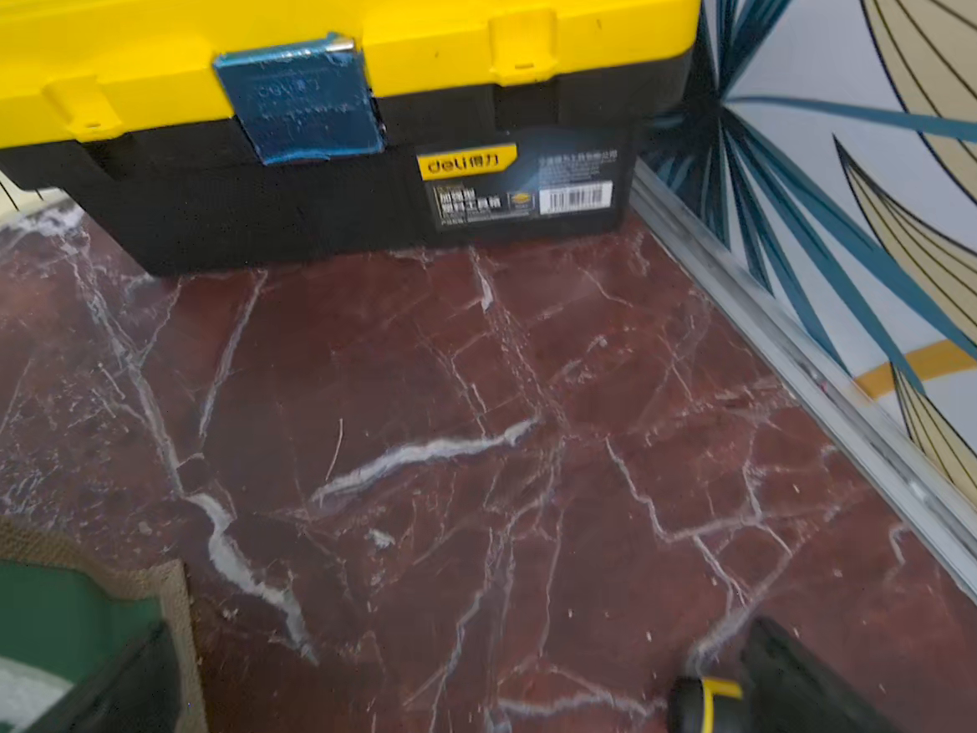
Prompt: Estimate the left/right move needed to align the gripper with the yellow toolbox near 303,43.
Response: 6.8 centimeters to the left.

Prompt: How far is the yellow toolbox near 303,43 displaced vertically from the end effector's aim, in the end effector frame?
Response: 8.1 centimeters up.

Prompt: How far forward is the yellow toolbox near 303,43, measured from the fingertips along where the gripper points?
Response: 21.1 centimeters.

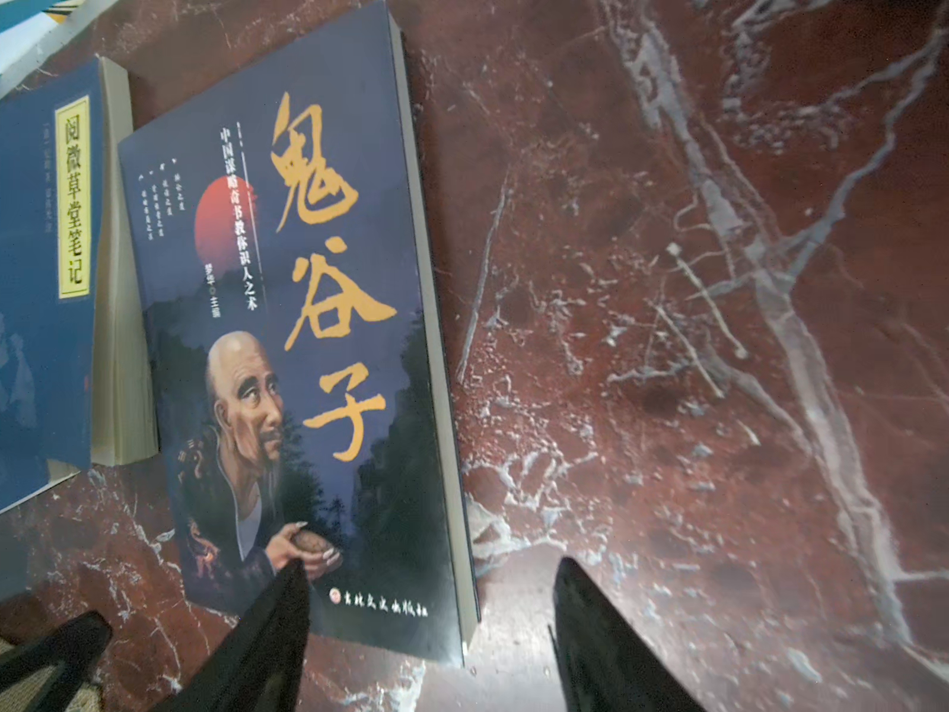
Prompt: Estimate the left/right move needed to align the gripper with the dark portrait book near 273,186.
Response: 6.2 centimeters to the left.

Prompt: How far is the dark portrait book near 273,186 displaced vertically from the end effector's aim, in the end effector frame?
Response: 7.1 centimeters up.

Prompt: How far forward is the cover near 36,137, measured from the fingertips along where the gripper points?
Response: 17.9 centimeters.

